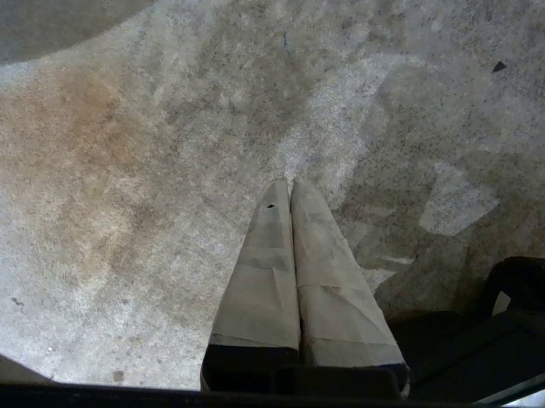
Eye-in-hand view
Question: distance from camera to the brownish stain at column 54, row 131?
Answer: 17.9 inches

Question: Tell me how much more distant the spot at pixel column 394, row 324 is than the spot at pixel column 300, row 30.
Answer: 3.8 inches

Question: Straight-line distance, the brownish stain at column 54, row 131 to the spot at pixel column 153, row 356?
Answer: 13.9 inches

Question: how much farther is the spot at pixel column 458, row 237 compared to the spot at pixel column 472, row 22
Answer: 2.8 inches

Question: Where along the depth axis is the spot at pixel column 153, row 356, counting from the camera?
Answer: 21.4 inches

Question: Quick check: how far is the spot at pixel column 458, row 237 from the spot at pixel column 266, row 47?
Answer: 13.8 inches

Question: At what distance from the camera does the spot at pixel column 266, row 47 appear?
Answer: 17.0 inches

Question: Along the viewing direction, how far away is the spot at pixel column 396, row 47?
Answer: 17.1 inches

